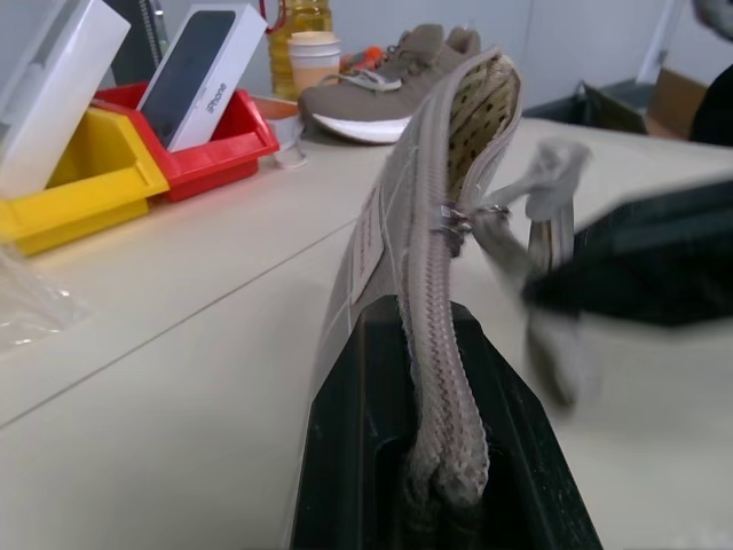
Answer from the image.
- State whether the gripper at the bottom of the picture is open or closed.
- Closed on the fabric pouch
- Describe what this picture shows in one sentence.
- A black gripper holds the edge of a grey-beige zippered fabric pouch over a white table, with a second dark gripper blurred at the right and yellow and red bins, an iPhone box and a pair of shoes behind.
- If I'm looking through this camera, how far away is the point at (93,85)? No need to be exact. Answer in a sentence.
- The picture puts the point at (93,85) at a depth of 36cm.
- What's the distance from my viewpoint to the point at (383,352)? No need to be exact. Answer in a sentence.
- From the lens, the point at (383,352) is about 7cm away.
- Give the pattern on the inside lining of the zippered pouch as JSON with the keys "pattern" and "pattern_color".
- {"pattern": "dots", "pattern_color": "dark"}
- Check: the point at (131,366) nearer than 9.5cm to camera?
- no
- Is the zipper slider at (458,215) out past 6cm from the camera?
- yes
